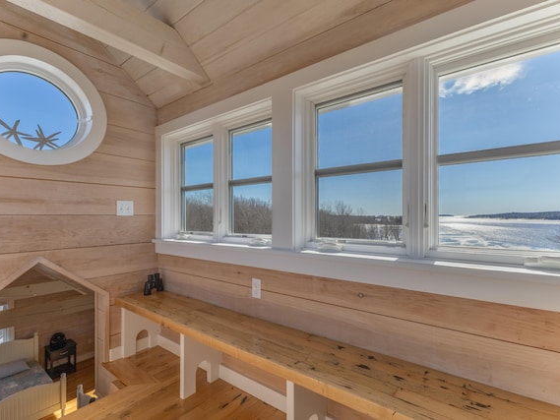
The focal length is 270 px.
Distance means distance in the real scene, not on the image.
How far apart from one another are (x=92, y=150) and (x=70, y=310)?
214 centimetres

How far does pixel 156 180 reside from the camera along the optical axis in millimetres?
2458

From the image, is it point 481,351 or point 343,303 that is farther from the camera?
point 343,303

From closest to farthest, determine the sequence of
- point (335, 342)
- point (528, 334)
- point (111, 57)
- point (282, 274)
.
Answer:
1. point (528, 334)
2. point (335, 342)
3. point (282, 274)
4. point (111, 57)

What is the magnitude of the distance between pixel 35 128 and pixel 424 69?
2509mm

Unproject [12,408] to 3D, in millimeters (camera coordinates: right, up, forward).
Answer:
(-2062, -1535, 2128)

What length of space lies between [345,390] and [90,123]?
244cm

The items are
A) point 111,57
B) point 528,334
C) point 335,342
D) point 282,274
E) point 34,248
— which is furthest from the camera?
point 111,57

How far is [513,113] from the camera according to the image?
1.03 metres

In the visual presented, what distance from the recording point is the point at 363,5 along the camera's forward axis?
1.24 metres

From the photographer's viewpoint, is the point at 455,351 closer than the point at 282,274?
Yes

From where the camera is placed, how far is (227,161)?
6.79 ft

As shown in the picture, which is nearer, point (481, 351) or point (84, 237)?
point (481, 351)

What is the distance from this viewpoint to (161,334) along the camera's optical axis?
7.60 feet

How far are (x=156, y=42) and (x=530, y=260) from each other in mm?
2191

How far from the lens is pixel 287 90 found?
1.54m

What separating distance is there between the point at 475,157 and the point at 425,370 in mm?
910

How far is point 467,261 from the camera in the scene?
3.56ft

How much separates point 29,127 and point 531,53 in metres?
2.89

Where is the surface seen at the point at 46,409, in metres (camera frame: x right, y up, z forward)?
(-1.97, -1.69, 2.32)

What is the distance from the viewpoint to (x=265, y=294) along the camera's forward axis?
5.41ft

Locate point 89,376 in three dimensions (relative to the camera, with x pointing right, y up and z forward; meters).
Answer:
(-2.03, -1.77, 2.91)

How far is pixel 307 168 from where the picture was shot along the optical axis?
1566 mm
